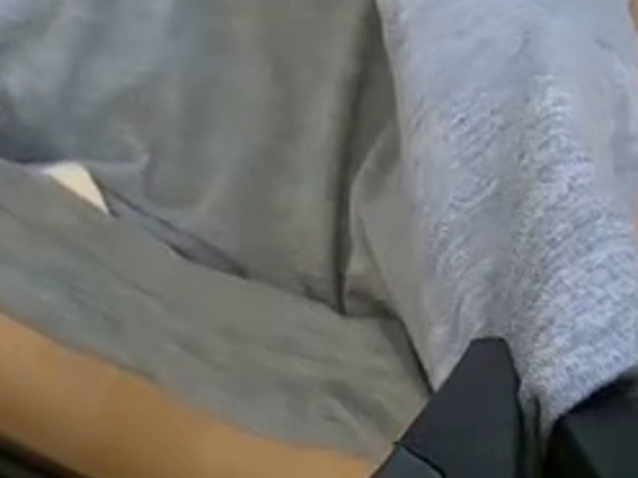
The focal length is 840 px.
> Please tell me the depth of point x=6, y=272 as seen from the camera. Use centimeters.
28.6 cm or so.
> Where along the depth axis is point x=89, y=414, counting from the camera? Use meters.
0.297 m, roughly.
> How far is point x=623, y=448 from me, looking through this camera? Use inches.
Maybe 2.8 in.
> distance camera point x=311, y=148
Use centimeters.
The camera is 27.8 cm from point x=311, y=148.
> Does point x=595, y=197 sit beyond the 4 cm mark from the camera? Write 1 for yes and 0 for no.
1
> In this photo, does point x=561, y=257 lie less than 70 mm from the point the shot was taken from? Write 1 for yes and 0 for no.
0
